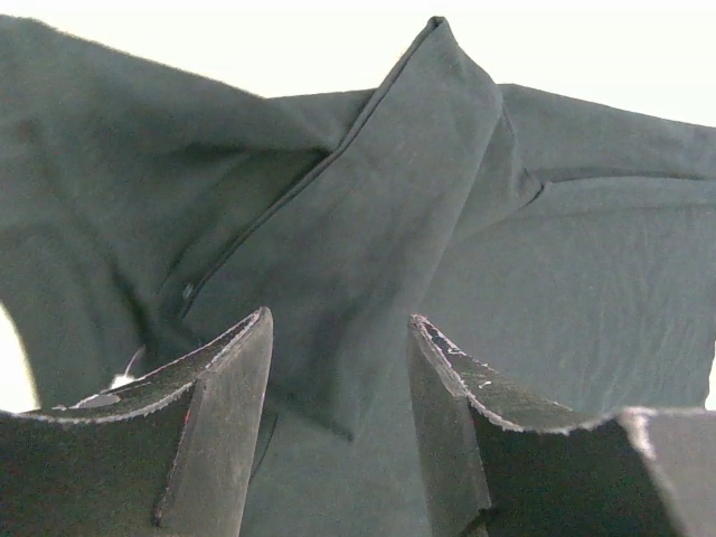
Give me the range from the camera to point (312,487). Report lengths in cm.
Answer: 23.3 cm
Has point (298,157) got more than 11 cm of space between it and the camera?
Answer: yes
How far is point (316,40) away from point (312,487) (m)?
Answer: 0.225 m
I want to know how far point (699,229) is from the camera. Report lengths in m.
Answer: 0.473 m
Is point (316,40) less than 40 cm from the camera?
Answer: yes
